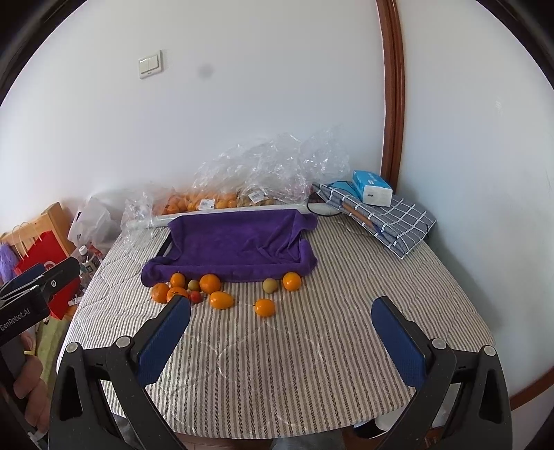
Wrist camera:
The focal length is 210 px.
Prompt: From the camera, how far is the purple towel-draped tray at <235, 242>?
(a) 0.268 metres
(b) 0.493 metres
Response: b

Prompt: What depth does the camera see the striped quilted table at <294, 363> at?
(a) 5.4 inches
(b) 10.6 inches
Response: b

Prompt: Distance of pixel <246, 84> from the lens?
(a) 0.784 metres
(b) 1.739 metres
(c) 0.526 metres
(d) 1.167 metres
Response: c

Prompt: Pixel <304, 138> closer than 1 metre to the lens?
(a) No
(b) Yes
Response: b

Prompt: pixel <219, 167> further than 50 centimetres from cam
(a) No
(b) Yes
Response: b

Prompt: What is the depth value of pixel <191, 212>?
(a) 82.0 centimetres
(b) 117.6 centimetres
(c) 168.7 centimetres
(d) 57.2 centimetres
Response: d

